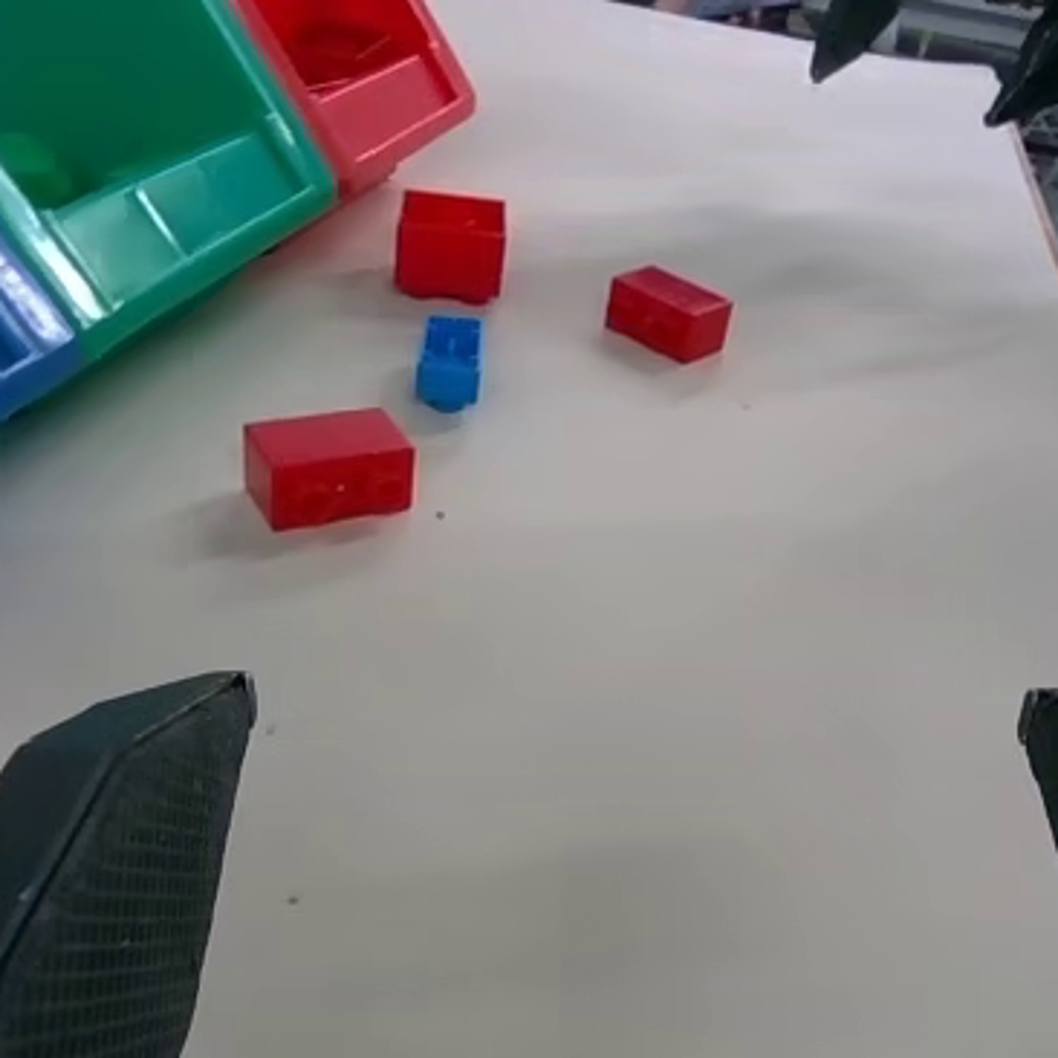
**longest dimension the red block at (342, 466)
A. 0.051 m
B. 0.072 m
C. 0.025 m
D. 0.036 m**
D.

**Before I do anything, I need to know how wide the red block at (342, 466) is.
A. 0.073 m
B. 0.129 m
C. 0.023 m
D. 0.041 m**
C.

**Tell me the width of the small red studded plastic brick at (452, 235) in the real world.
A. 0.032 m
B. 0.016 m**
A.

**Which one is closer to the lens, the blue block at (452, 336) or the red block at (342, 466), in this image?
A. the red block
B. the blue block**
A.

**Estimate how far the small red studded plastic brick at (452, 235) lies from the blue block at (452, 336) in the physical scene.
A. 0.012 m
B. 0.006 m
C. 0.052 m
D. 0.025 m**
C.

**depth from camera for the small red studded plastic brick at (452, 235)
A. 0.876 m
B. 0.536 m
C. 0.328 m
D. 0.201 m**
C.

